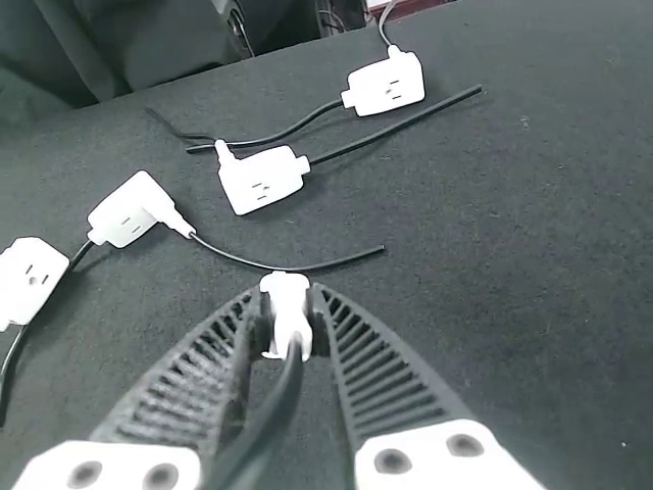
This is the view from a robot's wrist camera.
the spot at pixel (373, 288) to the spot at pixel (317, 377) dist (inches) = 2.2
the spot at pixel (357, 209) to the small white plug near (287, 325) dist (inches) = 6.6
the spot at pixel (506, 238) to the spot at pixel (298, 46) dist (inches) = 10.3
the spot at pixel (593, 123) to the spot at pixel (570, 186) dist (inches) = 2.0
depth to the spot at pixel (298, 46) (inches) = 16.1
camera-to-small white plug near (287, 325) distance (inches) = 4.9
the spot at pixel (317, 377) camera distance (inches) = 8.8
